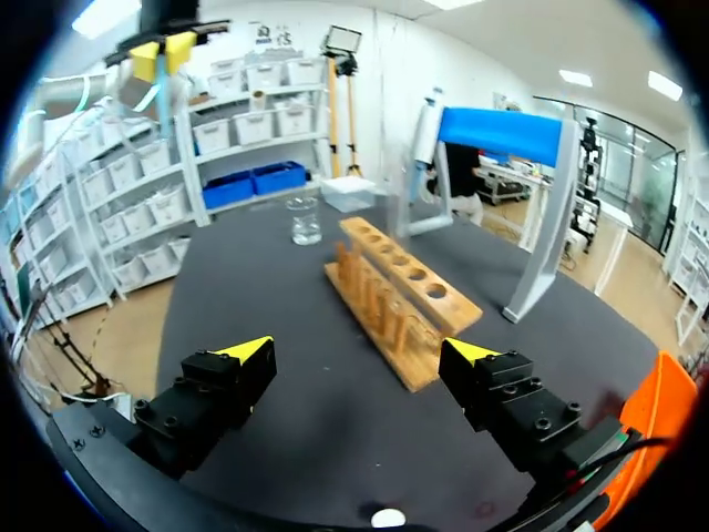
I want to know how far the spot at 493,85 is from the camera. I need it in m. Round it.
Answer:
2.8 meters
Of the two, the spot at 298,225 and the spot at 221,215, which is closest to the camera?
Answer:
The spot at 298,225
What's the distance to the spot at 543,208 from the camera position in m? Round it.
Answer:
1.3 meters
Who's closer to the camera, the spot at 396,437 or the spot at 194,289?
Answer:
The spot at 396,437
